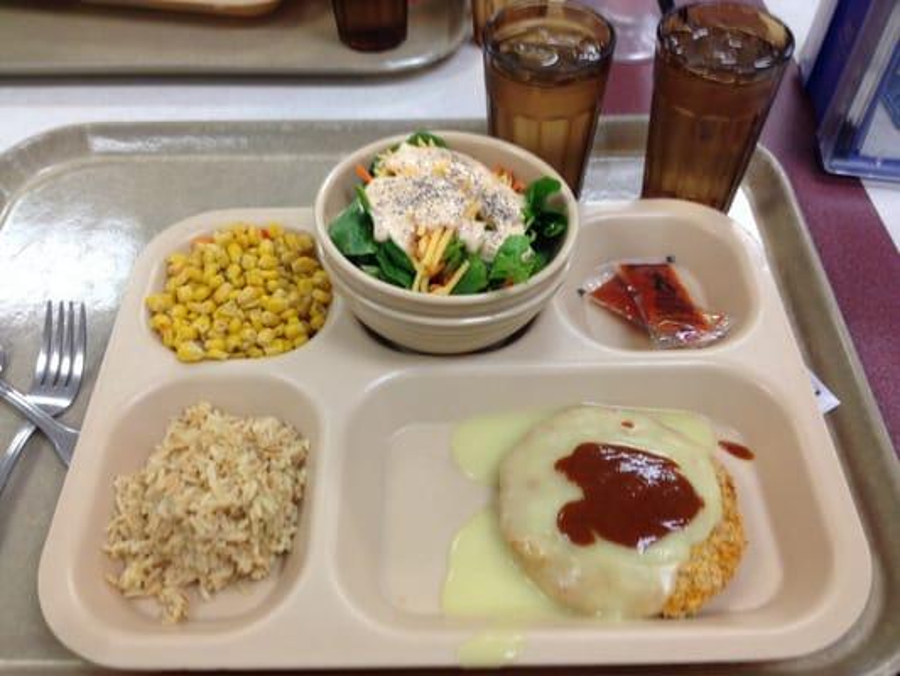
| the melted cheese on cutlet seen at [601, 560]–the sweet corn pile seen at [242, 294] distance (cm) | 22 |
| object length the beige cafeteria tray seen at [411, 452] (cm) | 35 |
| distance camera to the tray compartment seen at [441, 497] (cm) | 55 |
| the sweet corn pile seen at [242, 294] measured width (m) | 0.09 |
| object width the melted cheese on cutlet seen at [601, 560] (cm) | 10 |
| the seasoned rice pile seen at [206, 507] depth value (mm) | 507 |
